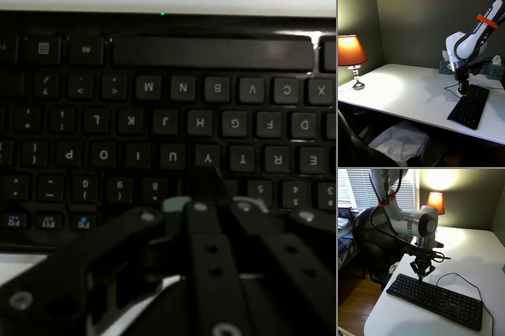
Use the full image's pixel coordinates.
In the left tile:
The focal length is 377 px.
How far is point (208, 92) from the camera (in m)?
0.208
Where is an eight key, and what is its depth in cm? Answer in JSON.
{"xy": [156, 190], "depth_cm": 20.6}
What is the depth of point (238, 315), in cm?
7.3
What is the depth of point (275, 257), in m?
0.094
